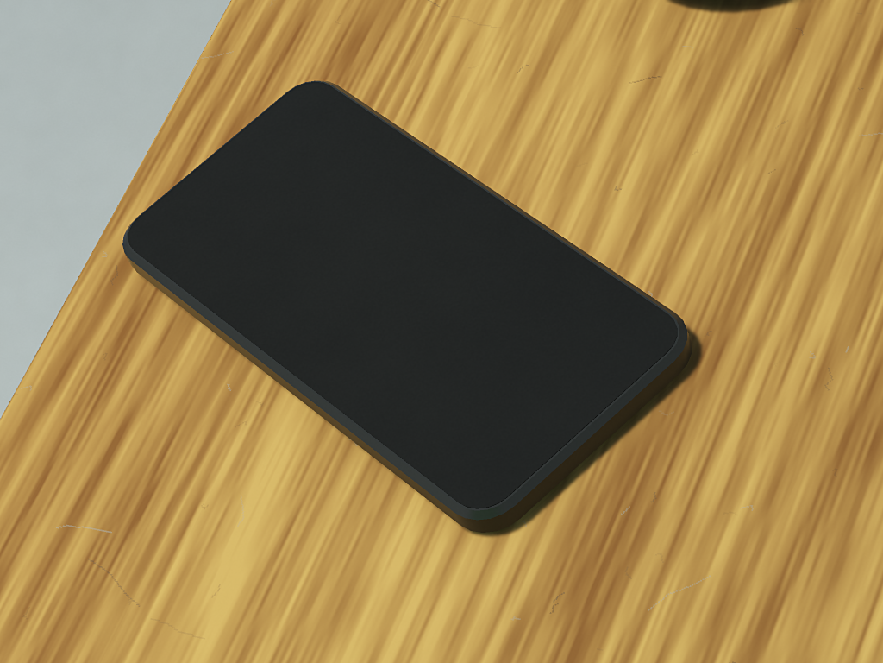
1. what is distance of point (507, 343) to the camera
about 74.6 centimetres
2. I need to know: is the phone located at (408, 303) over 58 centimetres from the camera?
yep
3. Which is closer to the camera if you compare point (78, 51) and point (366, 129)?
point (366, 129)
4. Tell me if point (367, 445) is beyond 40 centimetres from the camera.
yep
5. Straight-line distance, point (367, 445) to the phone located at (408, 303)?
about 4.1 centimetres
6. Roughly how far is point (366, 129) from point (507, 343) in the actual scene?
about 8.6 centimetres
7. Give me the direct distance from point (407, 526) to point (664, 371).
about 6.9 centimetres
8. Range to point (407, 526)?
about 73.0 centimetres
